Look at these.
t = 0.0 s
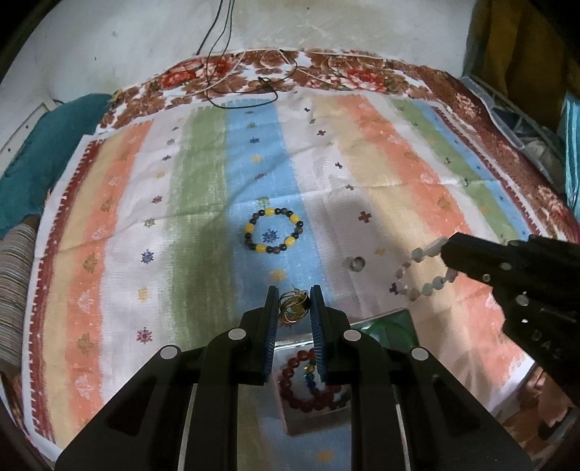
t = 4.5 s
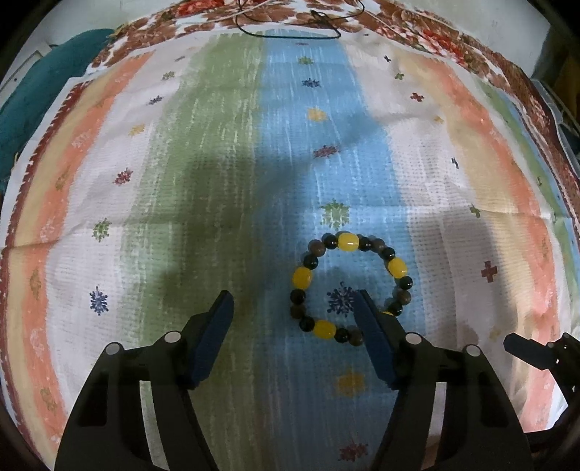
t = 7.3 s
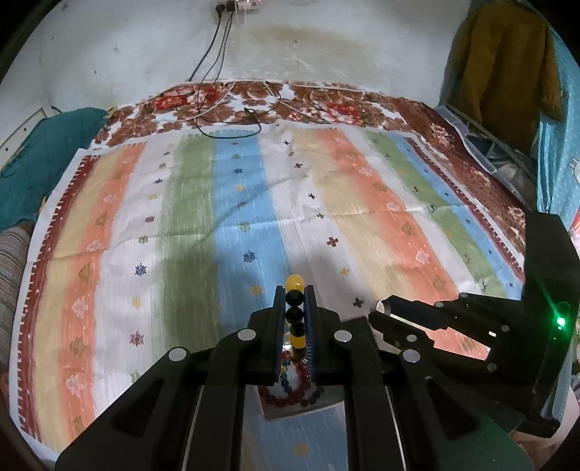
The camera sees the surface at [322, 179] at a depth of forty-nine centimetres.
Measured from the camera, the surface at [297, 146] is fifty-seven centimetres away.
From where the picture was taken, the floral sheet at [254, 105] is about sixty-nine centimetres away.
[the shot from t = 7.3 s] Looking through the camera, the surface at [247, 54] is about sixty-five centimetres away.
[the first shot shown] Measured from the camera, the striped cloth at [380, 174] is thirty-eight centimetres away.
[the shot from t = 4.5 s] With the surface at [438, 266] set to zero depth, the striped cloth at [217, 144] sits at three centimetres.
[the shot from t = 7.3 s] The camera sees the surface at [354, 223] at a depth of forty-two centimetres.
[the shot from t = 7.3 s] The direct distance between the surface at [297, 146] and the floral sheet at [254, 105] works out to thirty centimetres.
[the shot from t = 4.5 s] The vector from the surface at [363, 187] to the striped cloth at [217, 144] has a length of thirteen centimetres.
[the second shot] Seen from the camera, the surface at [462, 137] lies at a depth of twenty centimetres.
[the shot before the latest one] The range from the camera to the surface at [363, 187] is sixteen centimetres.
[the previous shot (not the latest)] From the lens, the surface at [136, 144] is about seventeen centimetres away.
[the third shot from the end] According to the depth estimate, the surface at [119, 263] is twenty-six centimetres from the camera.
